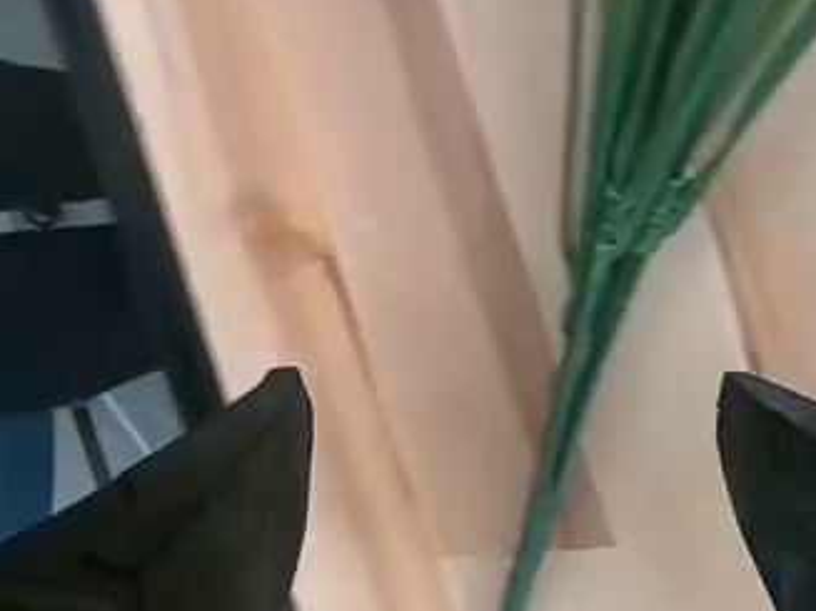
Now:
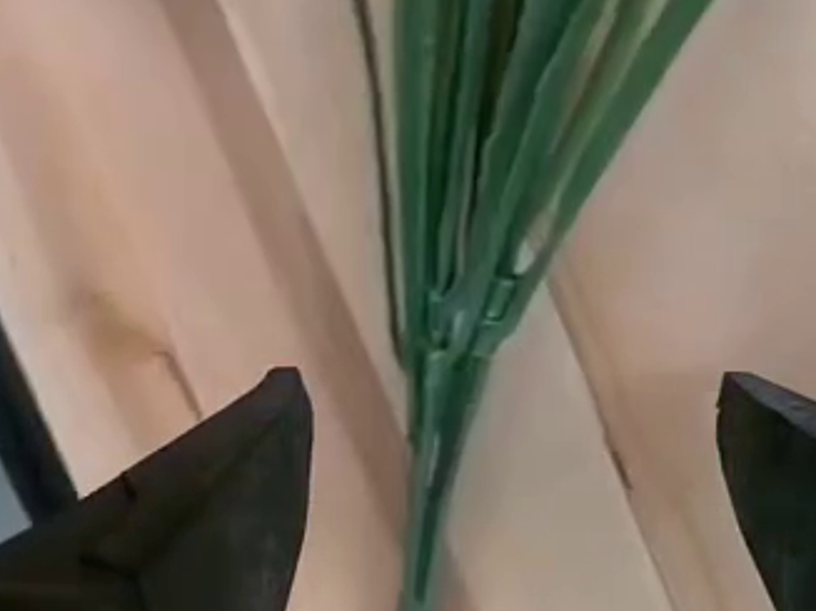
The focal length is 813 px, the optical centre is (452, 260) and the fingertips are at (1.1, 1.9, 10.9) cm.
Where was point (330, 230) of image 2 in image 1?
[500, 141]
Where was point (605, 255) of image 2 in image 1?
[765, 179]
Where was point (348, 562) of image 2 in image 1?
[481, 456]
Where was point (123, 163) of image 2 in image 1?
[309, 83]
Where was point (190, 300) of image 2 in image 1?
[357, 207]
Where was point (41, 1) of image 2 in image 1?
out of view
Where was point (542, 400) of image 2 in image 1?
[690, 301]
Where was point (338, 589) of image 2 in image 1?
[470, 481]
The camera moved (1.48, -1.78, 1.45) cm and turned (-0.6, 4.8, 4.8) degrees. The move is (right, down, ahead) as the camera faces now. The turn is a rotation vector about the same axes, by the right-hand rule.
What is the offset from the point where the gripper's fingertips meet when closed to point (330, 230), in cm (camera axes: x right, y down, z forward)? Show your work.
Match in image 1: (500, 141)
Lens distortion: small
With the camera's turn undone = (500, 141) rotated by (0.6, -4.8, -4.8) degrees = (421, 132)
Parallax in y = 132 - 230 = -98 px
Pixels from centre = 132 - 260 = -128 px
Depth = (focal length * move down - pixels from centre * move ahead) / parallax = (813 * (-1.78) - (-128) * 1.45) / (-98) = (-1447.14 - (-185.6)) / (-98) = -1261.54 / (-98) = 12.9 cm
Right of the camera = (x - centre x) * depth / focal length = (330 - 452) * 12.9 / 813 = -1.9 cm
Down from the camera = (y - centre y) * depth / focal length = (230 - 260) * 12.9 / 813 = -0.5 cm
Offset = (right, down, depth) - fingertips = (-1.9, -0.5, 12.9) - (1.1, 1.9, 10.9) = (-3.0, -2.4, 2.0) cm
Between the fingers? no
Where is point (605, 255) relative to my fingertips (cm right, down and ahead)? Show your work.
Match in image 1: (765, 179)
Lens distortion: small
With the camera's turn undone = (765, 179) rotated by (0.6, -4.8, -4.8) degrees = (682, 150)
Parallax in y = 150 - 255 = -105 px
Pixels from centre = 150 - 260 = -110 px
Depth = (focal length * move down - pixels from centre * move ahead) / parallax = (813 * (-1.78) - (-110) * 1.45) / (-105) = (-1447.14 - (-159.5)) / (-105) = -1287.64 / (-105) = 12.3 cm
Right of the camera = (x - centre x) * depth / focal length = (605 - 452) * 12.3 / 813 = 2.3 cm
Down from the camera = (y - centre y) * depth / focal length = (255 - 260) * 12.3 / 813 = -0.1 cm
Offset = (right, down, depth) - fingertips = (2.3, -0.1, 12.3) - (1.1, 1.9, 10.9) = (1.2, -2.0, 1.4) cm
Between the fingers? no
